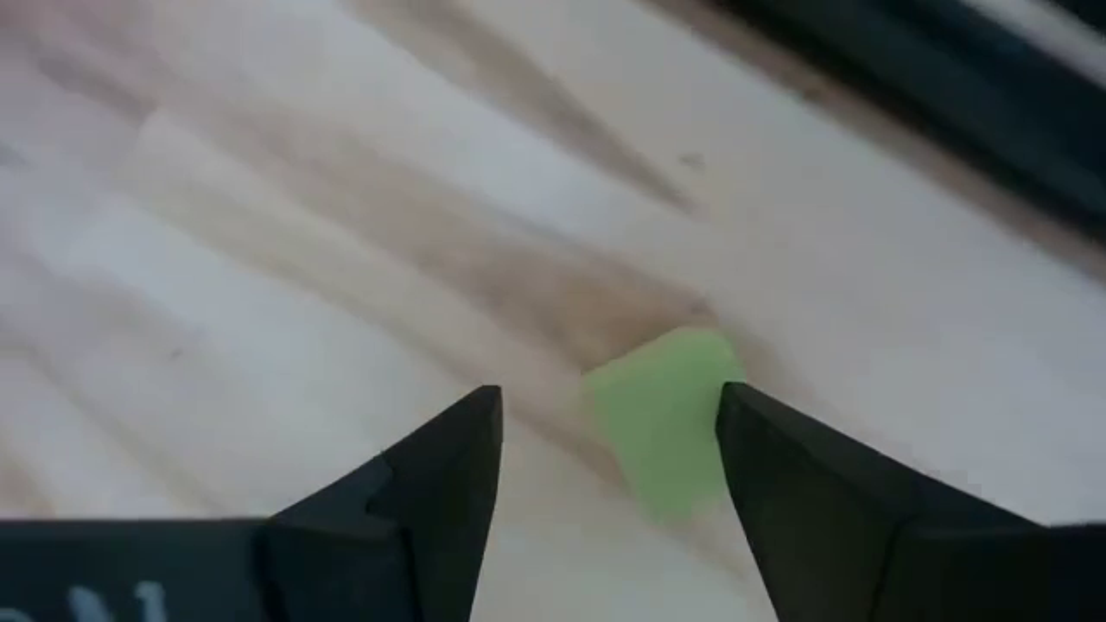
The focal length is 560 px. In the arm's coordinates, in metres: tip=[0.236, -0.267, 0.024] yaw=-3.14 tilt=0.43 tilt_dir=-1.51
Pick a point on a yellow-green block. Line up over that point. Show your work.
Yellow-green block: at (654, 389)
Where the gripper would land: (609, 401)
Offset right in the picture ≈ 0.010 m
Offset up in the picture ≈ 0.003 m
Picture right, in the arm's axes = (cos(yaw), sin(yaw)) = (cos(-3.14), sin(-3.14)) = (-1.000, -0.002)
Picture up, in the arm's axes = (-sin(yaw), cos(yaw)) = (0.002, -1.000)
Move = offset right × picture right + offset up × picture up = 0.010 × (-1.000, -0.002) + 0.003 × (0.002, -1.000) = (-0.010, -0.003) m
New position = tip + move = (0.236, -0.267) + (-0.010, -0.003) = (0.226, -0.270) m
Length of the move = √((-0.010)² + (-0.003)²) = 0.010 m
Already lined up (within 0.02 m)? 0.010 < 0.02, so yes
